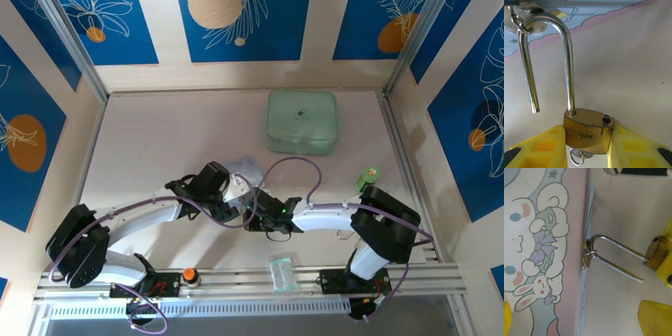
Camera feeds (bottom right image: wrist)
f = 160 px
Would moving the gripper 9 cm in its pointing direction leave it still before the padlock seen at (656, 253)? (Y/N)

N

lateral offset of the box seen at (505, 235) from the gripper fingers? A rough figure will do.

Relative to the jaws, the side-to-side position of the box seen at (505, 235) is 4 cm to the left.

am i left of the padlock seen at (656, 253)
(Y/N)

Y

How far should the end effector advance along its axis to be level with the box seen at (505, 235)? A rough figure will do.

Looking down the gripper's axis, the fingertips are behind the box seen at (505, 235) by 2 cm.

